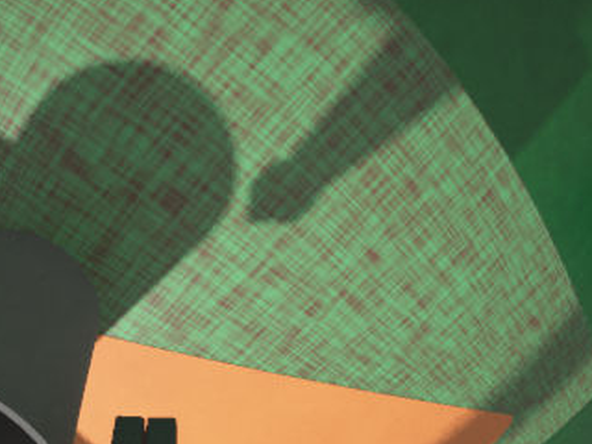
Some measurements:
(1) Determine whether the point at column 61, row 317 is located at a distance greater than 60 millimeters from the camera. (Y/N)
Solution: Y
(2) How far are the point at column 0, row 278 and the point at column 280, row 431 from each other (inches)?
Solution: 7.3
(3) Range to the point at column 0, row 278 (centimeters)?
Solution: 12.8
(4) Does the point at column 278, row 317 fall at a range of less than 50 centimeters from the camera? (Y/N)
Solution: Y
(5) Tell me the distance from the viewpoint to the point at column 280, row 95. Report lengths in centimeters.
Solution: 17.3
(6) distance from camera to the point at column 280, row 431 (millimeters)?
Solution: 244
